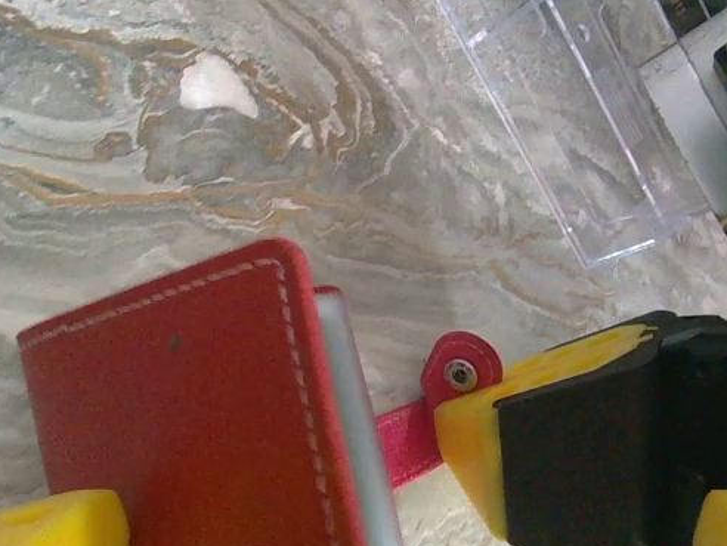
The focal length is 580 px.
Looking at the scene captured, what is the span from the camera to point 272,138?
172 millimetres

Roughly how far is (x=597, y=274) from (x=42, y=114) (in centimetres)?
19.8

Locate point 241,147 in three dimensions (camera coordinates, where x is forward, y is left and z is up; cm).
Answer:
(16.7, 3.4, 3.5)

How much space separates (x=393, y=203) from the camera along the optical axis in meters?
0.189

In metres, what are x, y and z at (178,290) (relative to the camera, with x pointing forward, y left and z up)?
(0.094, 0.029, -0.003)

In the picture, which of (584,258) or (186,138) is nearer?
(186,138)

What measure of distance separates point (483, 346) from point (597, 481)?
4.9cm

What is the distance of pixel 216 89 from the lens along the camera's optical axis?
167mm

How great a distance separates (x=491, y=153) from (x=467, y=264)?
46mm

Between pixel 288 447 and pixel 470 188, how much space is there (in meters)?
0.145

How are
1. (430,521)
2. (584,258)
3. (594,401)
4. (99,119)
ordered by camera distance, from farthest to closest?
(584,258), (430,521), (99,119), (594,401)

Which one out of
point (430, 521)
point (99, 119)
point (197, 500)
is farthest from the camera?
point (430, 521)

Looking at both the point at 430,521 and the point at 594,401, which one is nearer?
the point at 594,401

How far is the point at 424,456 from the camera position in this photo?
0.165 m

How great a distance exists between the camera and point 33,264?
13.5 centimetres

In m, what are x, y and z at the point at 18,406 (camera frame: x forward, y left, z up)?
(0.128, 0.074, -0.029)

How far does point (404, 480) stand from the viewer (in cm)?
16.1

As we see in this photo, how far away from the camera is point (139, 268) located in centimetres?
14.6

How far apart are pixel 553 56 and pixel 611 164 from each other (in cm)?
5.3

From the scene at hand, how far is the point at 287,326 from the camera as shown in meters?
0.082

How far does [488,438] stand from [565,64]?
184 millimetres

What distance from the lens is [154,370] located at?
0.097m

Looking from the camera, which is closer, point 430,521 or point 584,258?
point 430,521
